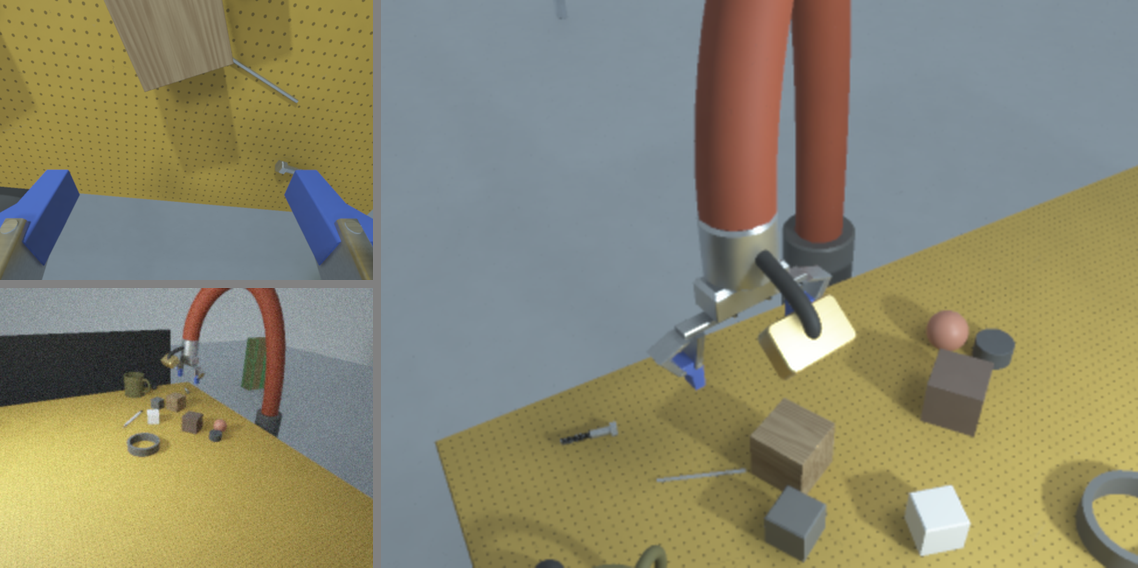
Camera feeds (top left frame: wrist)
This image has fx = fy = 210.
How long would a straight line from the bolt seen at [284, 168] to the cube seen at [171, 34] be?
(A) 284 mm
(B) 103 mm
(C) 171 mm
C
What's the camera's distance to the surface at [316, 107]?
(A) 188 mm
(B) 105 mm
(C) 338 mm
A
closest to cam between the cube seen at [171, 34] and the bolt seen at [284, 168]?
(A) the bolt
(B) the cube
B
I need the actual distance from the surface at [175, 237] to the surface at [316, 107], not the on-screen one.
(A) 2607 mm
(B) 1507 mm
B
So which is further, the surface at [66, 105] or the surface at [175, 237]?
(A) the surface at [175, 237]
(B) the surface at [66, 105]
A
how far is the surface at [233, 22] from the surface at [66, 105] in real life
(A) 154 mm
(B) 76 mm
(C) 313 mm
A
